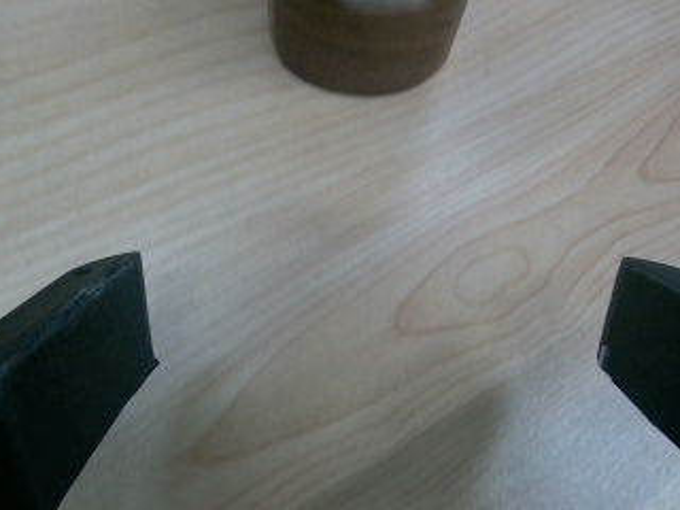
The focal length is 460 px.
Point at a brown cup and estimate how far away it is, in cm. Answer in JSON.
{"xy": [364, 47], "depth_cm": 13.7}
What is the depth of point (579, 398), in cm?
11.4
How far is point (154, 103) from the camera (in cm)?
14.6
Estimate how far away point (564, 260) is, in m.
0.131
